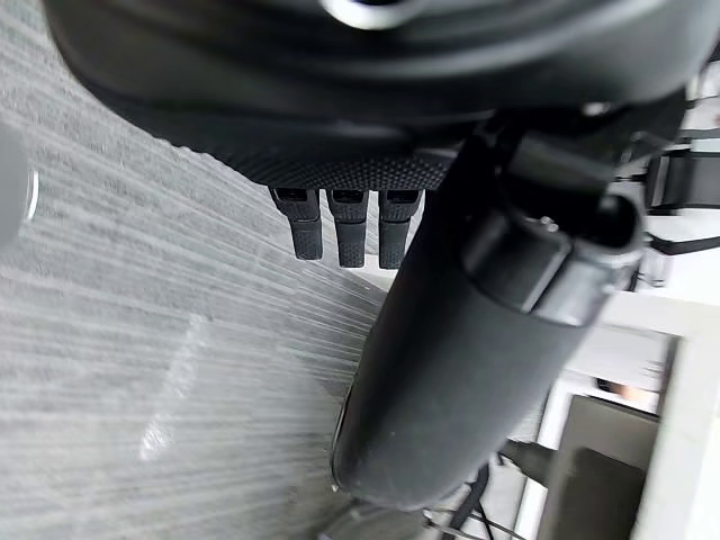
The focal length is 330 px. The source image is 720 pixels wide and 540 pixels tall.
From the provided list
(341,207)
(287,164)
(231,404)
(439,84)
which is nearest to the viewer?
(439,84)

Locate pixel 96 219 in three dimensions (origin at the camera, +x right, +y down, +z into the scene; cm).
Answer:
(-43.4, -10.4, 51.8)

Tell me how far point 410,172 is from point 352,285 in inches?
36.20

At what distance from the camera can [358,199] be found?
0.434ft

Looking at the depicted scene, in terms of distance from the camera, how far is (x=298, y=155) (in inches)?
2.60

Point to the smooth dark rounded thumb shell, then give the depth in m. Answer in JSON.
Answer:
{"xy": [449, 359], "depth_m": 0.047}

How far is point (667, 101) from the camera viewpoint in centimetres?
4.6

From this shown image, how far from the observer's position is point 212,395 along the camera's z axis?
0.711 meters

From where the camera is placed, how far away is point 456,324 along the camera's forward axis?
4.5 cm

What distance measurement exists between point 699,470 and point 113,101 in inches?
26.32

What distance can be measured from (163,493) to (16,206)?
1.866ft

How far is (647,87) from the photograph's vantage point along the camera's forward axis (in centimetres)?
4.3

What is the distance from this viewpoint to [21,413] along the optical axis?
485 millimetres

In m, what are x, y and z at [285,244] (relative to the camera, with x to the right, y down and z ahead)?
(-0.215, -0.100, 0.787)

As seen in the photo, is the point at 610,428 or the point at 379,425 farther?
the point at 610,428

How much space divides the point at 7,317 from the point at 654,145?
0.695 meters

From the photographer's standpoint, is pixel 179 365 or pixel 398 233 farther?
pixel 179 365

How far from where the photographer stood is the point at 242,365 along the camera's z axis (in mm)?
756
